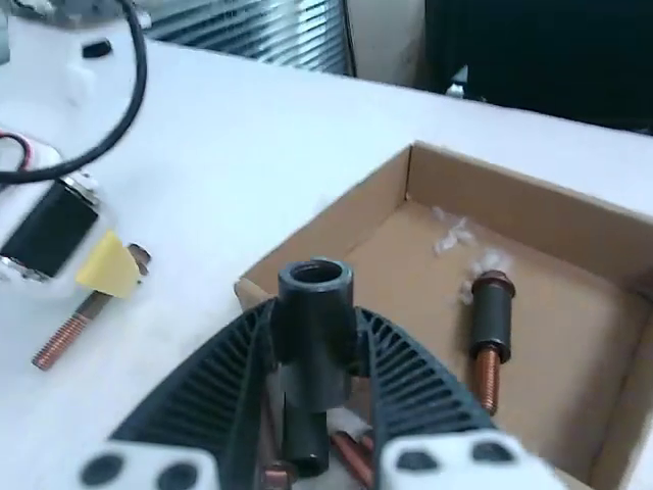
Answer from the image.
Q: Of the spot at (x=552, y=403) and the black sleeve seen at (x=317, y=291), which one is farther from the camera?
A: spot at (x=552, y=403)
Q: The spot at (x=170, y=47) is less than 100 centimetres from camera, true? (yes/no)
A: yes
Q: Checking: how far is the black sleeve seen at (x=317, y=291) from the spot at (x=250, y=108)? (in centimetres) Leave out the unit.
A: 36.6
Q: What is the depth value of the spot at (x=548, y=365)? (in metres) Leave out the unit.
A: 0.206
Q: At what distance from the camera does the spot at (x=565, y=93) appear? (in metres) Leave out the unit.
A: 0.555
